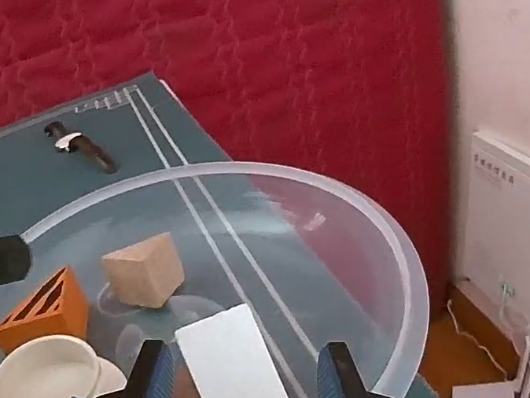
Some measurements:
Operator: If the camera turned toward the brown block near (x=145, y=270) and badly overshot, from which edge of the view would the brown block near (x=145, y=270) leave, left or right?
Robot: Right.
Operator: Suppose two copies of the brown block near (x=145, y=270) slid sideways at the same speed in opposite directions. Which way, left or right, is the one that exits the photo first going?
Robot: Left.
